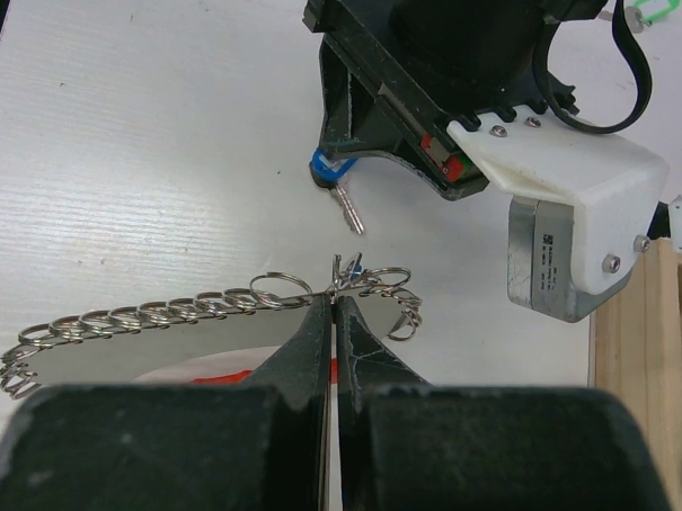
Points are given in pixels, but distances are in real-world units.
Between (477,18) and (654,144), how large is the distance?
12.73 inches

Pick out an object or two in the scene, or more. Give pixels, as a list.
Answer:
- keyring (280, 290)

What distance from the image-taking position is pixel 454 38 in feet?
0.47

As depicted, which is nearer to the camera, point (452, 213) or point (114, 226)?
point (114, 226)

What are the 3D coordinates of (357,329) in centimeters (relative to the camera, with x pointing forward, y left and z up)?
(11.0, -0.4, -1.8)

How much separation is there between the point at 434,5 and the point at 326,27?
49mm

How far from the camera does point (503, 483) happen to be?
0.03 meters

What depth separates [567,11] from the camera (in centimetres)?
13.2

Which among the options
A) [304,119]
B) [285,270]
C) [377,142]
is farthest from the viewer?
[304,119]

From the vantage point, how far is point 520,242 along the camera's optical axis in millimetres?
146

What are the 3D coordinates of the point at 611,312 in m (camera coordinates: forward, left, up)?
(0.288, -0.179, -0.038)

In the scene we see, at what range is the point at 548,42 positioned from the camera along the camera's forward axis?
0.475 feet

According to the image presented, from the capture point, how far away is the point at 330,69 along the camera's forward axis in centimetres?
21.0

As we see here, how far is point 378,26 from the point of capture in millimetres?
162

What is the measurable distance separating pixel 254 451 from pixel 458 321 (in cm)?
25.3

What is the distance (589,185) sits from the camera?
12.8cm

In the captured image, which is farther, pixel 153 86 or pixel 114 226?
pixel 153 86

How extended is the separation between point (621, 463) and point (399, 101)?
0.15 metres
